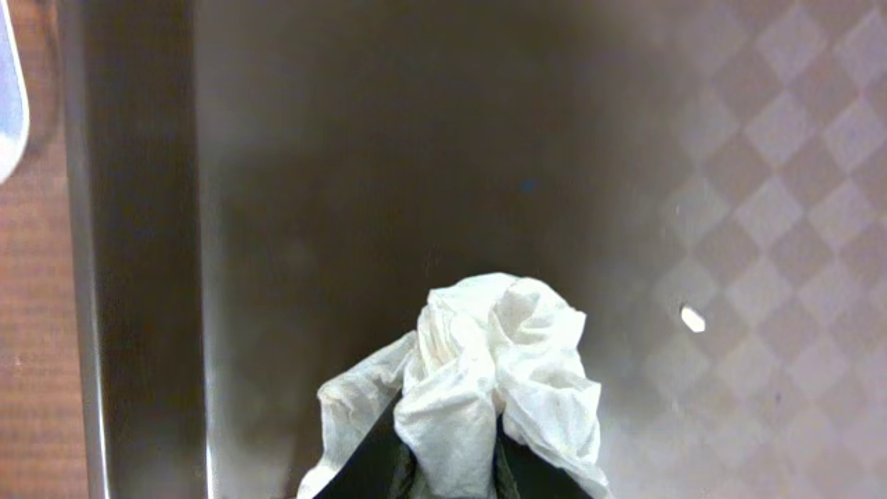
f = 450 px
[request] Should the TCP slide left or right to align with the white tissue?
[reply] right
